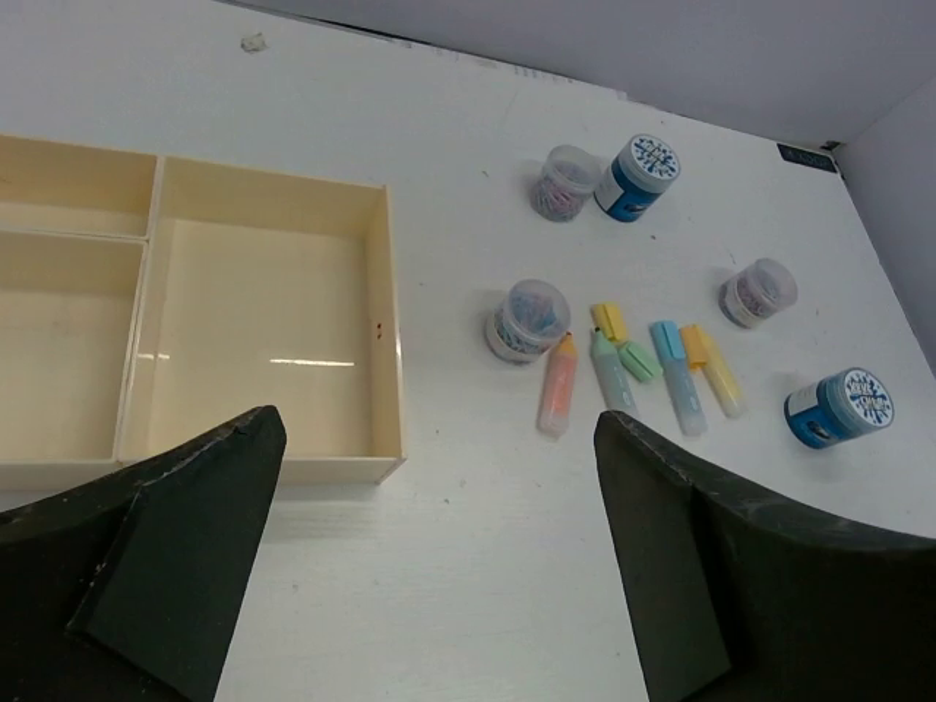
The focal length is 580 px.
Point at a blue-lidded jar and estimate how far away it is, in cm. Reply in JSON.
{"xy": [846, 405], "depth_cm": 53.9}
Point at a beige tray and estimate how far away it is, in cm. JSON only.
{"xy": [249, 299], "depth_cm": 45.9}
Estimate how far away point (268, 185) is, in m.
0.45
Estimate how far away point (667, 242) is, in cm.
65.4
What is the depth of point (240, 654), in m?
0.36
